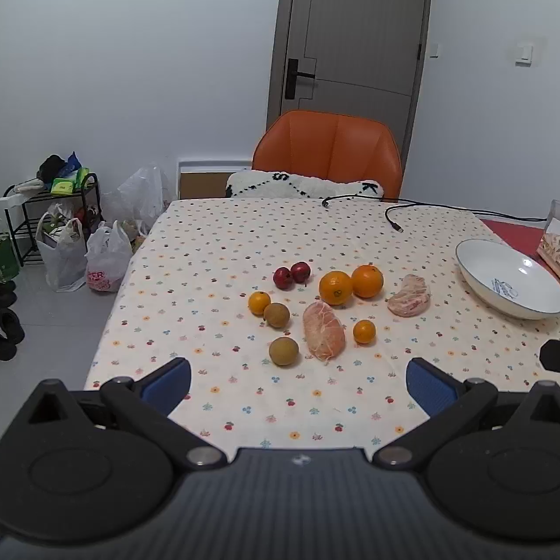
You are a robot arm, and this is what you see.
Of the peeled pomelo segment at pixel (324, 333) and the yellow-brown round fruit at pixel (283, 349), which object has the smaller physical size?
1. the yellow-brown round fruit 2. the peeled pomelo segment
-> 1. the yellow-brown round fruit
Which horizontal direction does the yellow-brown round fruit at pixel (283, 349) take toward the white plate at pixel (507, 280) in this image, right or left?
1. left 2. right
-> 2. right
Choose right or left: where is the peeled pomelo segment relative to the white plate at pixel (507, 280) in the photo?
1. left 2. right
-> 1. left
